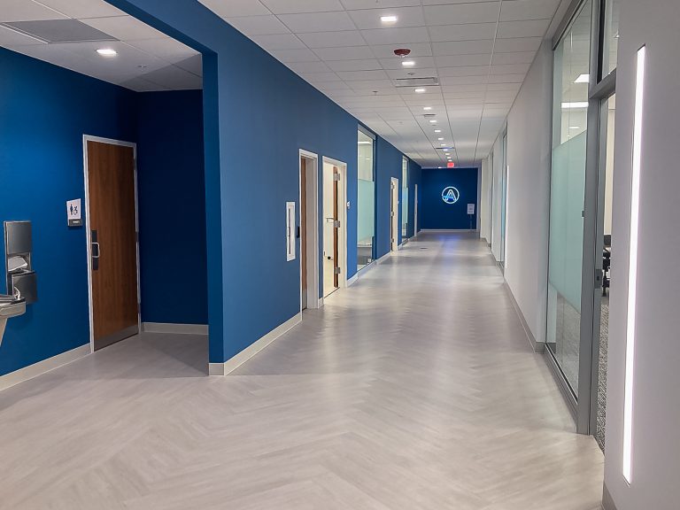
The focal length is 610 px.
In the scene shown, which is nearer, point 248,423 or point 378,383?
point 248,423

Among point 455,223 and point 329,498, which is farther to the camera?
point 455,223

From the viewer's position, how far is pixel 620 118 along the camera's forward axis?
2.73m

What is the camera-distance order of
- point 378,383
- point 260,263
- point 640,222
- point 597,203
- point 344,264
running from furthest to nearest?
1. point 344,264
2. point 260,263
3. point 378,383
4. point 597,203
5. point 640,222

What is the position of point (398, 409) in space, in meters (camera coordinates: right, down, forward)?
(0.42, 1.10, 4.35)

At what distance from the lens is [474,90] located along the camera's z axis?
8172 millimetres

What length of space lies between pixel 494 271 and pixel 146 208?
787 cm

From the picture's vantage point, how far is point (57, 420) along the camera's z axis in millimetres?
4207

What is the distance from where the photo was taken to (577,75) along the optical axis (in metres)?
4.62

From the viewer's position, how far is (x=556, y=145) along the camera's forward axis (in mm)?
5605

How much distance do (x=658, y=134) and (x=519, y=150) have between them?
20.2ft

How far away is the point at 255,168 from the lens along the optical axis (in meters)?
5.95

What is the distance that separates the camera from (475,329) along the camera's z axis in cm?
702

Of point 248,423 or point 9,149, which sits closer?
point 248,423

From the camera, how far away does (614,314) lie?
2.83 metres

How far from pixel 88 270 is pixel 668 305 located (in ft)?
17.8

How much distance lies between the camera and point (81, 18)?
4.35m

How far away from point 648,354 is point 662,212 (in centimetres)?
55

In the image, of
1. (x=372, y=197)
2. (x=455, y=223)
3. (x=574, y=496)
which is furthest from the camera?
(x=455, y=223)

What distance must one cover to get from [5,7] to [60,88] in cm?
165

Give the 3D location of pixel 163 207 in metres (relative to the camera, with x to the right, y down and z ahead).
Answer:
(-2.00, -0.54, 6.95)

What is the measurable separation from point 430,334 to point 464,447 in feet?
10.3

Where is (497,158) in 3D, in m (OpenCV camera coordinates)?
(3.81, -2.35, 14.87)
